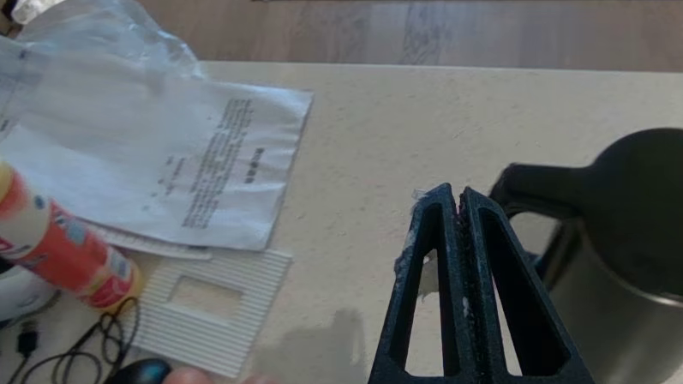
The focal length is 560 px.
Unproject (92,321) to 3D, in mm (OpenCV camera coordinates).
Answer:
(-233, 123, 543)

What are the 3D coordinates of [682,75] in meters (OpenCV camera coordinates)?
(0.366, -0.126, 0.561)

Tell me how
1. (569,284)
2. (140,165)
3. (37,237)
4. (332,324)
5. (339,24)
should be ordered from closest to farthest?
(569,284)
(37,237)
(332,324)
(140,165)
(339,24)

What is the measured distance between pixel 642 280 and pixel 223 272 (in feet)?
1.25

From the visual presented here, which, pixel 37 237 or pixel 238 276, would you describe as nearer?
pixel 37 237

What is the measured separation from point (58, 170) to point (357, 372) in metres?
0.38

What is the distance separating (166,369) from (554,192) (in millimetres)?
362

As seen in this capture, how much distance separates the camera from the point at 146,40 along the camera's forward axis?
686 mm

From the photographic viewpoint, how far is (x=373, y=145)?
1.939 ft

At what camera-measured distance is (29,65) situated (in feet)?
2.15

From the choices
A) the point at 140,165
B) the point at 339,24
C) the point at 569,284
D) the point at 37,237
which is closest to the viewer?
the point at 569,284

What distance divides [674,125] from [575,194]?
308mm

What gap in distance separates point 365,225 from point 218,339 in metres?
0.17

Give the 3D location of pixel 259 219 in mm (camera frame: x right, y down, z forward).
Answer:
(-79, 28, 559)

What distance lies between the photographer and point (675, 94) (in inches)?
21.75

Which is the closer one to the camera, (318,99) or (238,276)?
(238,276)

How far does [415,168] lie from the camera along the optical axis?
569 millimetres

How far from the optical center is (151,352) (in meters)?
0.52

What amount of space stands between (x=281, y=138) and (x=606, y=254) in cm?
38.7

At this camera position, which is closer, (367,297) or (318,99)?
(367,297)

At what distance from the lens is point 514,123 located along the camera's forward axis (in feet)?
1.90

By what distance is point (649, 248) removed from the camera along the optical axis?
28.7 cm

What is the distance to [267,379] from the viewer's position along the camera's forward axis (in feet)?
1.50
